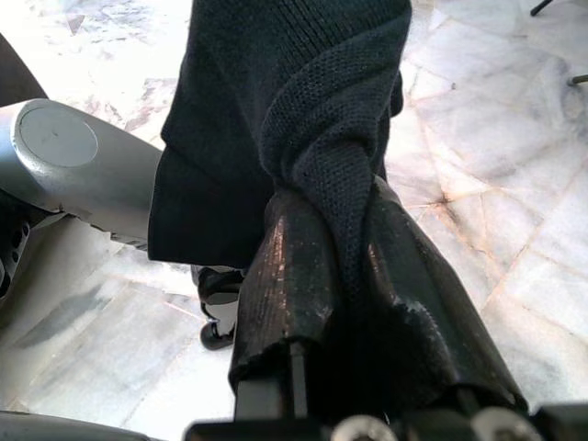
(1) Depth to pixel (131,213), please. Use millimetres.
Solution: I'd say 300 mm.
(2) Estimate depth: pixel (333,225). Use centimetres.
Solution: 6.3 cm, roughly.
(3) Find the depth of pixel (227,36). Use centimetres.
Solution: 8.7 cm.
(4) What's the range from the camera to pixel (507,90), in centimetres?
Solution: Its depth is about 110.8 cm.
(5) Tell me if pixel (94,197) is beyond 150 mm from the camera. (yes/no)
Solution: Yes
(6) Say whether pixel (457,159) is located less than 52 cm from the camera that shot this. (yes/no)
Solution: No
